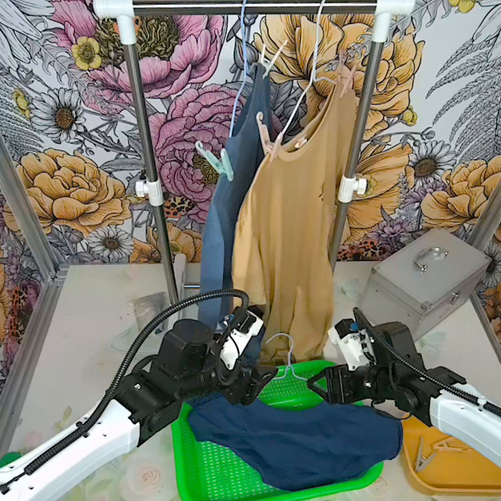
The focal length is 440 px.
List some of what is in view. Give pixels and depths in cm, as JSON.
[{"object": "metal clothes rack", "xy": [125, 8], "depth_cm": 59.0}]
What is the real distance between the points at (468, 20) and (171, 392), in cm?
85.5
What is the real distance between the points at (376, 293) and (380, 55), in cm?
53.5
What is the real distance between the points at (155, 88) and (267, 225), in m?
0.423
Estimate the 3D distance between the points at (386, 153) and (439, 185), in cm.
17.9
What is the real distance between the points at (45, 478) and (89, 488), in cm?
44.2
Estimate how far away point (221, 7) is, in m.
0.593
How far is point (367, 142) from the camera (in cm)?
99.5
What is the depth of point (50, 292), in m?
1.214
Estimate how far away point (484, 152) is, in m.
1.018
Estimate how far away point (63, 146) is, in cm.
99.6
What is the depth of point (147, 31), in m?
0.826
